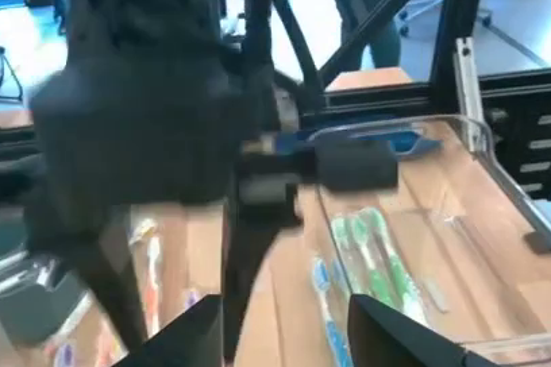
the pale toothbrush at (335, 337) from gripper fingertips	27 cm
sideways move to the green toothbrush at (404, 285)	right: 13 cm
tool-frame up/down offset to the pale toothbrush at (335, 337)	down: 15 cm
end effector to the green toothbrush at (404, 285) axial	26 cm
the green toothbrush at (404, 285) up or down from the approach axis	down
